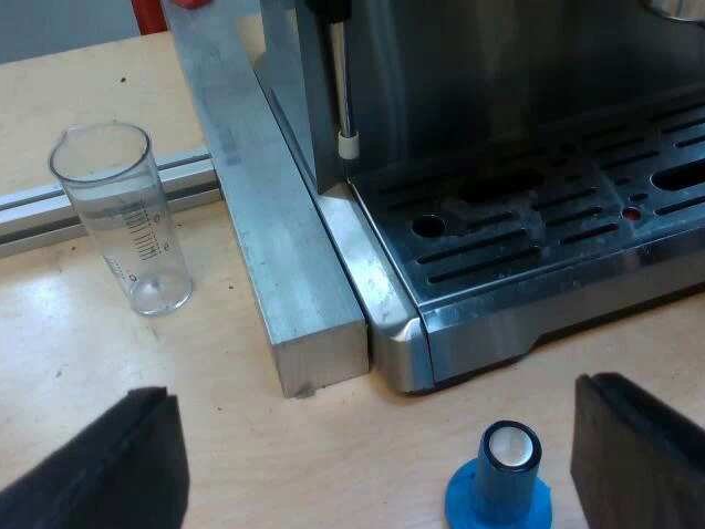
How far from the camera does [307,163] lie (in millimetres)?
426

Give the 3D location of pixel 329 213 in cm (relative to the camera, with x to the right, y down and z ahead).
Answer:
(-1.4, -3.1, 40.8)

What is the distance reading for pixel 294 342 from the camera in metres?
0.345

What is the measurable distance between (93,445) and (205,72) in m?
0.476

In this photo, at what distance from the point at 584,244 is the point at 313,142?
0.164 meters

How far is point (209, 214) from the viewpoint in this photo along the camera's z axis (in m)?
0.490

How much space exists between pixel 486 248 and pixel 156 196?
185mm

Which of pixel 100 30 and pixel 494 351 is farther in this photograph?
pixel 100 30

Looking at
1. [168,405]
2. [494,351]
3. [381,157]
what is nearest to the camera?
[168,405]

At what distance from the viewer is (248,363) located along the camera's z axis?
1.303 ft

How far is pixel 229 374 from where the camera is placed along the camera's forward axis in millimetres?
393

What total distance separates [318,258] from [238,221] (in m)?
0.060

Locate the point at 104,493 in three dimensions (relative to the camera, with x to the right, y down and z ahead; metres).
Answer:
(-0.032, 0.030, 0.088)

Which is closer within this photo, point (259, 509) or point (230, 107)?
point (259, 509)

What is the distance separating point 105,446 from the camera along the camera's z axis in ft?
0.305

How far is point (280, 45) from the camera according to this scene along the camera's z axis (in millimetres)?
420

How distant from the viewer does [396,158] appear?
0.422m
